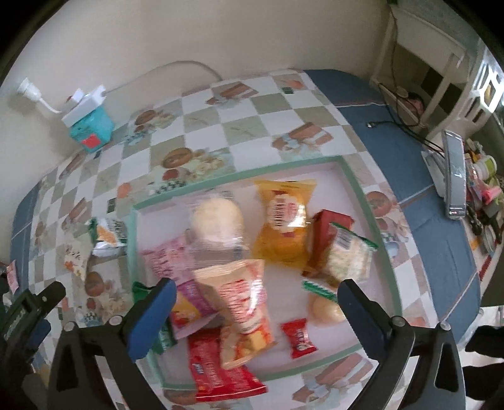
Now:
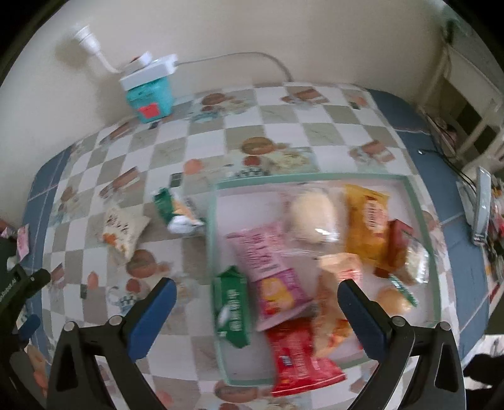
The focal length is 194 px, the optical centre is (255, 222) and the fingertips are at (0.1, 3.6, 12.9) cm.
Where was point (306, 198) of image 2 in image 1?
[200, 208]
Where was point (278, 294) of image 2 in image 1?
[182, 306]
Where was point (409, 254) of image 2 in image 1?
[333, 253]
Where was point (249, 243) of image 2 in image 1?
[155, 258]
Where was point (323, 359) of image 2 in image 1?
[237, 370]
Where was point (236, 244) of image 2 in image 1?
[148, 260]
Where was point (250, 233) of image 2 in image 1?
[158, 248]
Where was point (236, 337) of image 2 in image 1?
[155, 345]
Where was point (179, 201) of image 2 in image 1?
[104, 228]
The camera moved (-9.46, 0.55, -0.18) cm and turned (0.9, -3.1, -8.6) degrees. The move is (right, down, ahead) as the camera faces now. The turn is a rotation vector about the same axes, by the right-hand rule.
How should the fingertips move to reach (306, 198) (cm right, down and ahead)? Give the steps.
Same point in image 1: (200, 208)
Lens distortion: small
With the camera's turn undone = (200, 208) rotated by (-0.9, 3.1, 8.6) degrees = (214, 204)
Parallax in x = 214 - 306 = -92 px
Pixels from centre = 214 - 255 = -41 px
Depth = (focal length * move right - pixels from centre * move ahead) / parallax = (194 * (-9.46) - (-41) * (-0.18)) / (-92) = (-1835.24 - 7.38) / (-92) = -1842.62 / (-92) = 20.0 cm
Right of the camera ~ 5.5 cm
Down from the camera ~ -2.5 cm
Offset = (right, down, depth) - fingertips = (5.5, -2.5, 20.0) - (0.1, 3.6, 12.9) = (5.4, -6.1, 7.1) cm
Would the fingertips close on that exact spot? no
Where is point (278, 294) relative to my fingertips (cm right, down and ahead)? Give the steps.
Same point in image 1: (182, 306)
Lens distortion: too large to triangulate
Depth ~ 17.0 cm
Right of the camera ~ 2.2 cm
Down from the camera ~ 6.7 cm
Offset = (right, down, depth) - fingertips = (2.2, 6.7, 17.0) - (0.1, 3.6, 12.9) = (2.1, 3.1, 4.1) cm
Would the fingertips close on that exact spot? no
